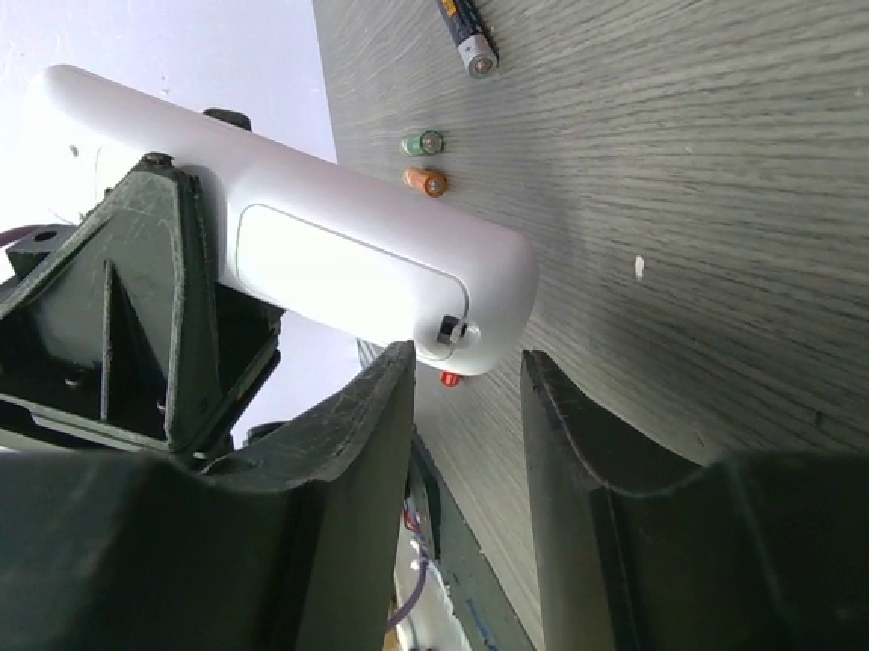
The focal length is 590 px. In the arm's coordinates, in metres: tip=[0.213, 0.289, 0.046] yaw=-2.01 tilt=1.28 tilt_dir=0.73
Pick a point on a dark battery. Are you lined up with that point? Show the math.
Dark battery: pixel (463, 20)
Going straight down, the gripper lands at: (465, 359)
Error right in the picture: about -0.074 m
Error up in the picture: about 0.073 m
Picture right, in the arm's axes = (cos(yaw), sin(yaw)) = (cos(-2.01), sin(-2.01)) = (-0.425, -0.905)
Picture up, in the arm's axes = (-sin(yaw), cos(yaw)) = (0.905, -0.425)
Move = error right * picture right + error up * picture up = -0.074 * (-0.425, -0.905) + 0.073 * (0.905, -0.425) = (0.098, 0.036) m
New position = tip + move = (0.213, 0.289) + (0.098, 0.036) = (0.311, 0.325) m
Distance to move = sqrt(0.098^2 + 0.036^2) = 0.104 m
Lined up (within 0.02 m)? 0.104 >= 0.02, so no
